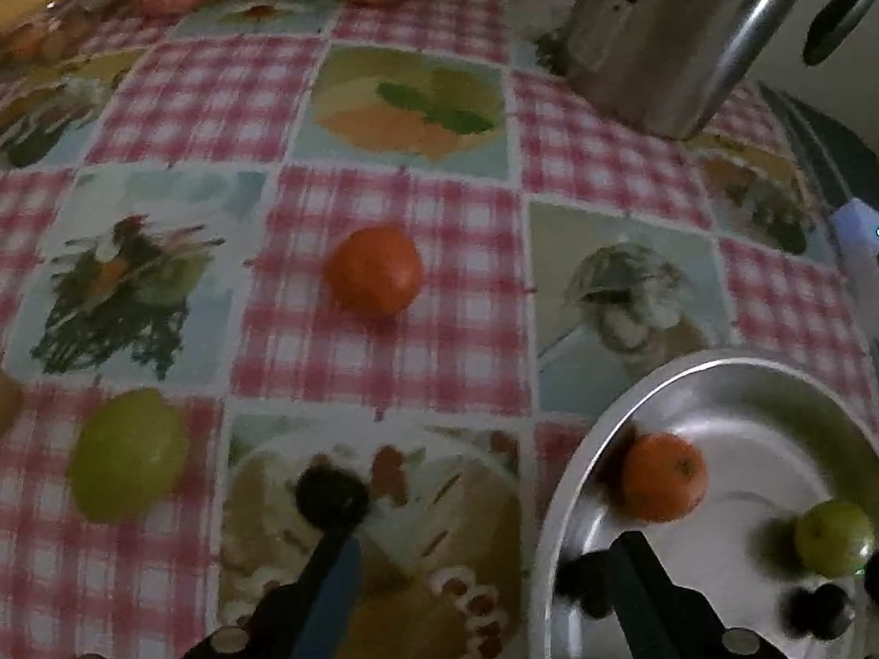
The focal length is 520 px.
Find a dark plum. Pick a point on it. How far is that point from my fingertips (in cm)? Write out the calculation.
Where the fingertips would meet: at (477, 535), depth ≈ 13.1 cm
Dark plum: at (328, 491), depth ≈ 16.6 cm
Ahead = object depth - fingertip depth = 16.6 - 13.1 = 3.5 cm
Right of the fingertips ≈ -4.9 cm
Down from the fingertips ≈ -0.5 cm
Total distance = √(ahead² + right² + down²) = √(3.5² + (-4.9)² + (-0.5)²) = 6.0 cm
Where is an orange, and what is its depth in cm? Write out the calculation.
Position in the image: (376, 272)
Opposite edges: (341, 308), (411, 237)
Size in the image = √((411 - 341)² + (308 - 237)²) = 100 px
Physical size ≈ 3.9 cm
Distance = focal length × physical size / size in the image = 520 × 3.9 / 100 = 20.3 cm
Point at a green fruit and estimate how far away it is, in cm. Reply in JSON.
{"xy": [128, 457], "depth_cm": 14.1}
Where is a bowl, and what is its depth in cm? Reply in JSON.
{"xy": [639, 398], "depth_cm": 18.9}
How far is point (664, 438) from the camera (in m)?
0.19
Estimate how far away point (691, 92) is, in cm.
27.4
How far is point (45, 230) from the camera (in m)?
0.19
